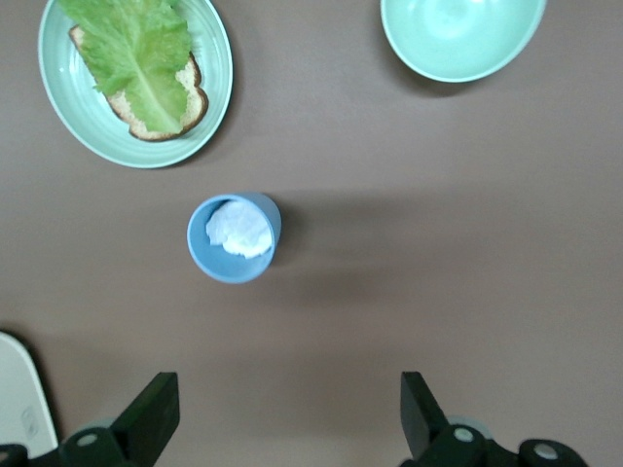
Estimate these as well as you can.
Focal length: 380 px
The pale green bowl @ (455, 41) right or left of gripper? Right.
Imagine sliding the pale green bowl @ (455, 41) to where the cup @ (224, 267) is: how far left/right, up/down and forward/back does it go, by the camera's axes? Left 22.3 centimeters, down 21.7 centimeters, forward 0.7 centimeters.
In this image, should the gripper shift left or right to narrow the gap between itself and the green plate @ (83, 109)? Left.
To head to the green plate @ (83, 109), should the cup move down or up in the image? Up.
